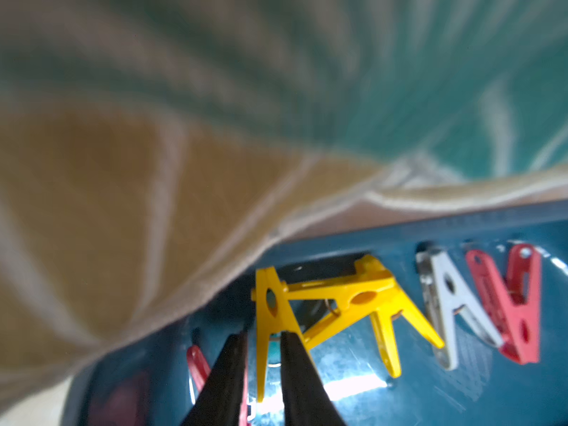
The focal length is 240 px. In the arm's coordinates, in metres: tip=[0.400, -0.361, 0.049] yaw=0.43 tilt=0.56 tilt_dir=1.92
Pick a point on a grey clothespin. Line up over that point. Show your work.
Grey clothespin: pixel (450, 299)
Where the gripper would land: (258, 330)
Gap right in the image: about 0.100 m
Gap up in the image: about 0.009 m
Image right, in the arm's axes = (cos(yaw), sin(yaw)) = (cos(0.43), sin(0.43)) = (0.909, 0.417)
Image up, in the arm's axes = (-sin(yaw), cos(yaw)) = (-0.417, 0.909)
Move = gap right * image right + gap up * image up = 0.100 * (0.909, 0.417) + 0.009 * (-0.417, 0.909) = (0.087, 0.050) m
Target = tip + move = (0.400, -0.361) + (0.087, 0.050) = (0.487, -0.311) m
Distance to move = sqrt(0.087^2 + 0.050^2) = 0.100 m
Lined up before the move (within 0.02 m)? 0.100 >= 0.02, so no
